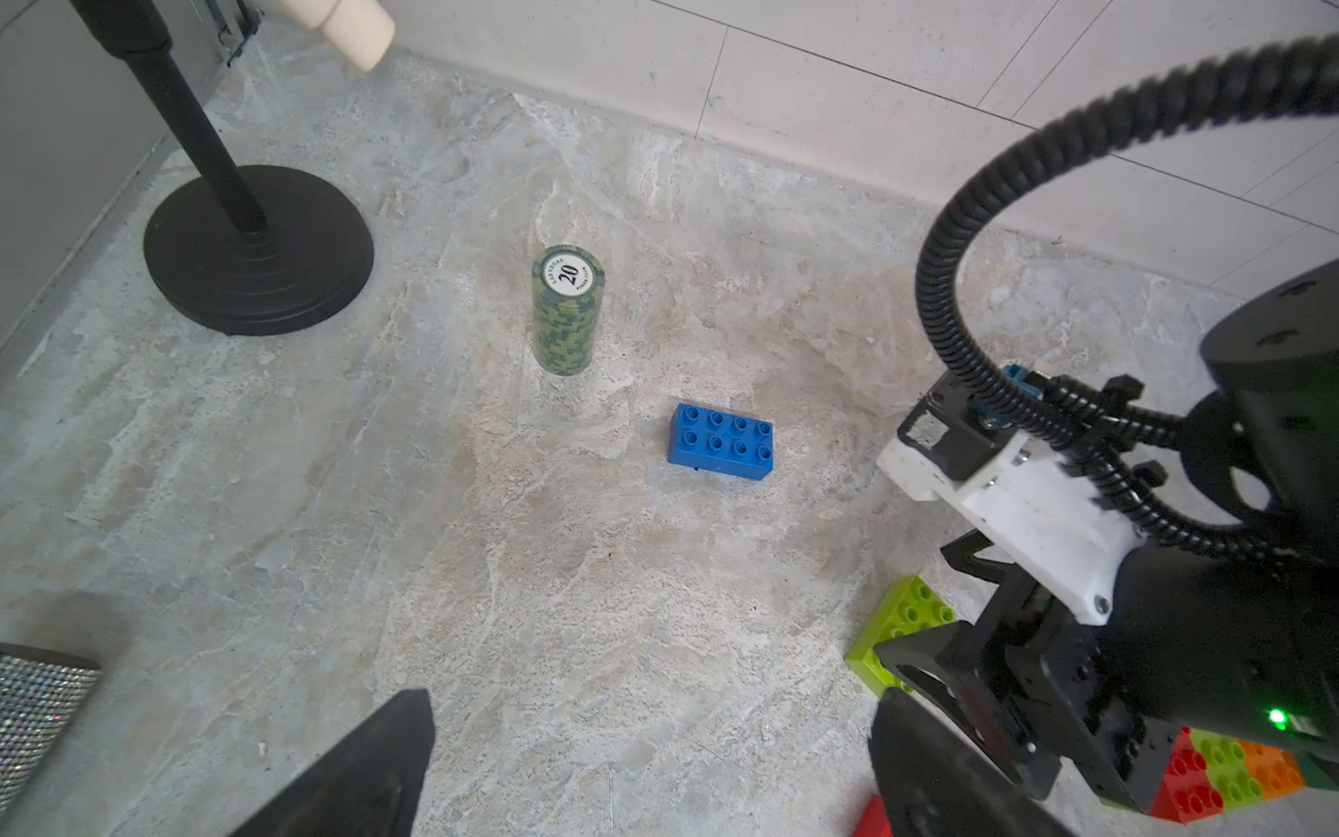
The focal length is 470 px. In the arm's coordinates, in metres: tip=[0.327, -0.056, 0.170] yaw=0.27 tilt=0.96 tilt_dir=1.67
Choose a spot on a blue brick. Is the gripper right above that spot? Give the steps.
Blue brick: at (721, 441)
Going straight down, the gripper lands at: (578, 696)
Offset right in the picture ~ 0.073 m
Offset up in the picture ~ 0.125 m
Picture right, in the arm's axes = (cos(yaw), sin(yaw)) = (cos(0.27), sin(0.27)) = (0.964, 0.267)
Picture up, in the arm's axes = (-sin(yaw), cos(yaw)) = (-0.267, 0.964)
Move = offset right * picture right + offset up * picture up = 0.073 * (0.964, 0.267) + 0.125 * (-0.267, 0.964) = (0.037, 0.140) m
Target = tip + move = (0.327, -0.056) + (0.037, 0.140) = (0.364, 0.084) m
Length of the move = sqrt(0.037**2 + 0.140**2) = 0.145 m
Lined up (within 0.02 m)? 0.145 >= 0.02, so no
